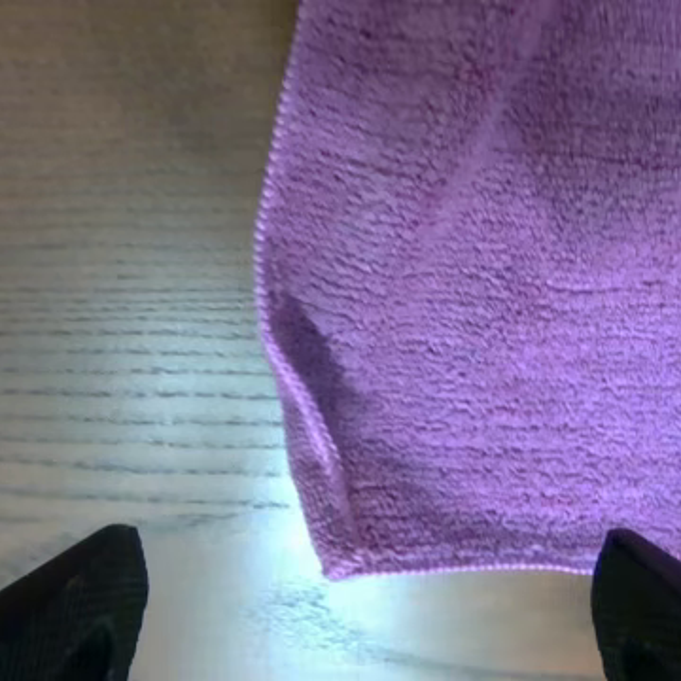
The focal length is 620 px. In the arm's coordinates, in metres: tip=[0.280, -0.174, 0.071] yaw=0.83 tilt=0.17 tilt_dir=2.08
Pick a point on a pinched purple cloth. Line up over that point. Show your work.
Pinched purple cloth: at (613, 210)
Going straight down, the gripper lands at: (345, 386)
Gap right in the image ≈ 0.067 m
Gap up in the image ≈ 0.047 m
Image right, in the arm's axes = (cos(yaw), sin(yaw)) = (cos(0.83), sin(0.83)) = (0.675, 0.738)
Image up, in the arm's axes = (-sin(yaw), cos(yaw)) = (-0.738, 0.675)
Move = gap right * image right + gap up * image up = 0.067 * (0.675, 0.738) + 0.047 * (-0.738, 0.675) = (0.011, 0.081) m
New position = tip + move = (0.280, -0.174) + (0.011, 0.081) = (0.291, -0.093) m
Distance to move = sqrt(0.011^2 + 0.081^2) = 0.082 m
Lined up already (within 0.02 m)? 0.082 >= 0.02, so no
